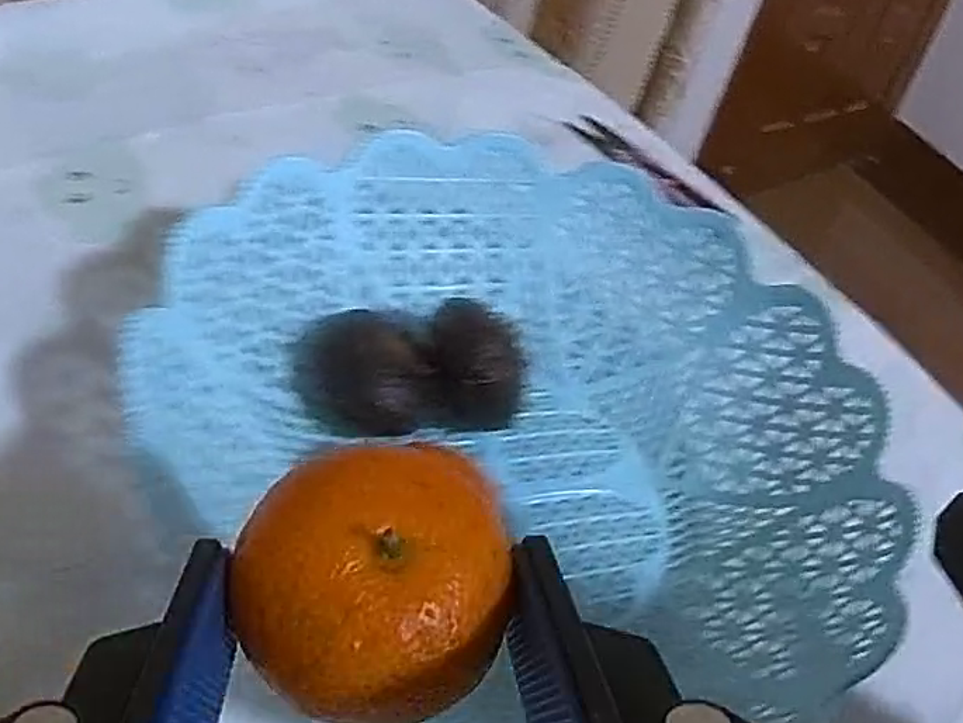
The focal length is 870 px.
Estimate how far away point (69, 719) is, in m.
0.075
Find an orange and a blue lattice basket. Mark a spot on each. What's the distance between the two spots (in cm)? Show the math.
Orange: pixel (376, 557), depth ≈ 10.7 cm
Blue lattice basket: pixel (696, 443), depth ≈ 26.5 cm
Offset across the image ≈ 10.5 cm
Depth offset = 26.5 - 10.7 = 15.8 cm
Straight-line distance = √(offset across the image² + depth offset²) = √(10.5² + 15.8²) = 19.0 cm
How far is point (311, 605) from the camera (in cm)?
10.5
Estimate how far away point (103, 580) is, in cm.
21.3
